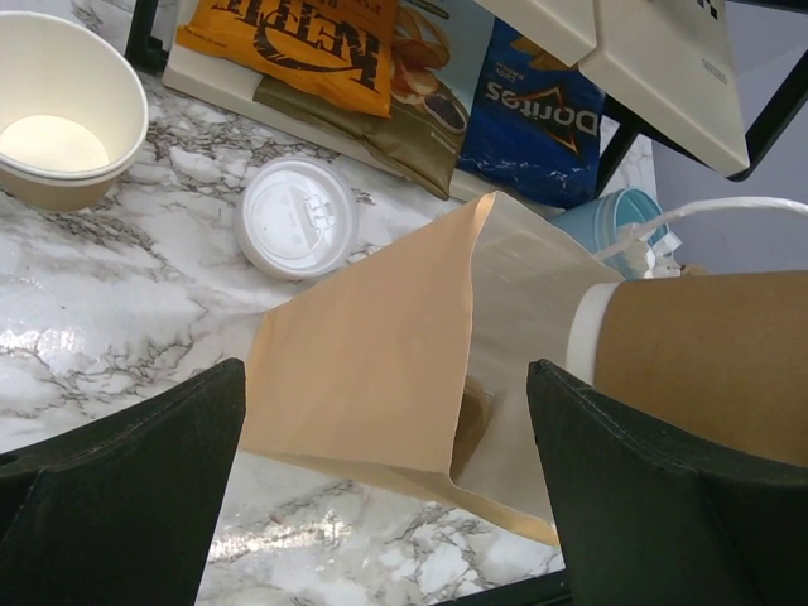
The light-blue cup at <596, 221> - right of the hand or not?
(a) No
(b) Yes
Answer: b
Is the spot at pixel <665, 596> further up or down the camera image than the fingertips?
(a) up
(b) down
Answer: b
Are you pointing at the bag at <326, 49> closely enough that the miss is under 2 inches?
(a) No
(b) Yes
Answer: a
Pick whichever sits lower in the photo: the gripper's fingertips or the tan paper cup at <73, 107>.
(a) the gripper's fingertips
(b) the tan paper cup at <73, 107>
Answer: a
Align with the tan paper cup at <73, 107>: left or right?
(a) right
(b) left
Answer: b
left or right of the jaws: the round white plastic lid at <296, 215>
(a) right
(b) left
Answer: b
